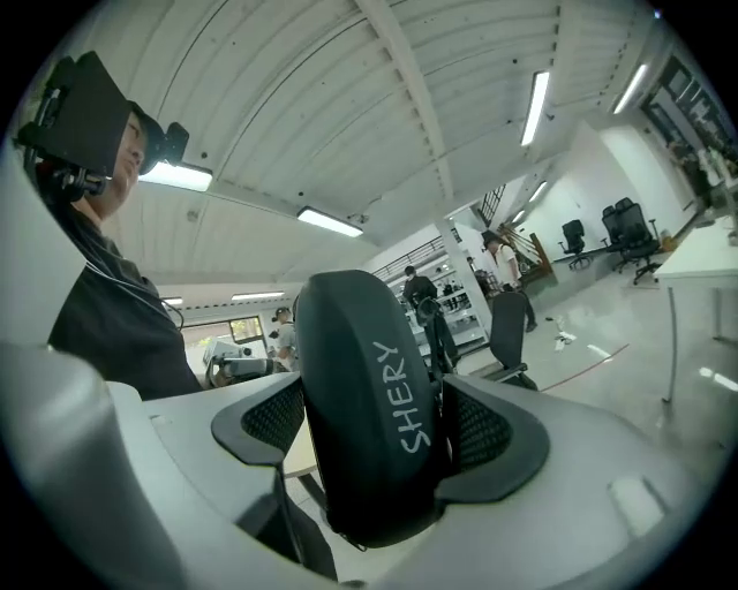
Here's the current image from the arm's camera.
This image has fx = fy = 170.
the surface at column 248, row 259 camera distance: 263.7 centimeters
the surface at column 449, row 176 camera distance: 229.9 centimeters
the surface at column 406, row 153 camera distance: 185.4 centimeters
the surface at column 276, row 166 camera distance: 139.0 centimeters
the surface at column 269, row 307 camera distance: 515.1 centimeters
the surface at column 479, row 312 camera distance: 293.9 centimeters
